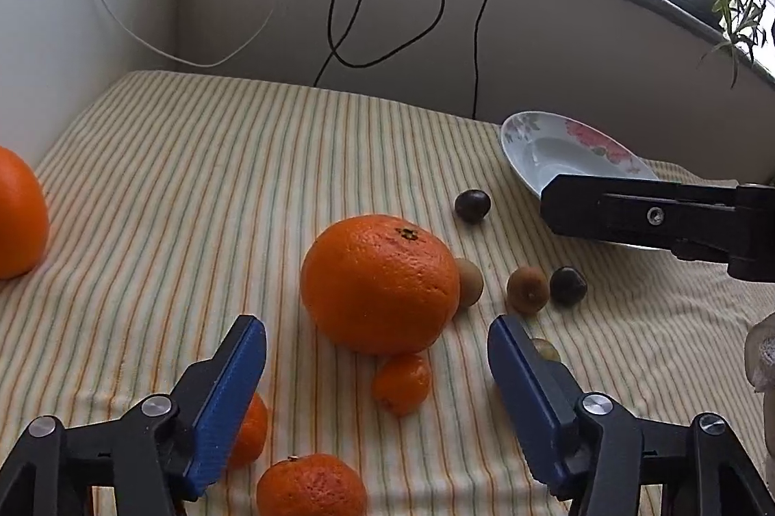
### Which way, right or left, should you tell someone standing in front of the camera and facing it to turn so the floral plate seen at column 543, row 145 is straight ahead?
left

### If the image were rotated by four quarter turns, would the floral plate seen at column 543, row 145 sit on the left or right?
right

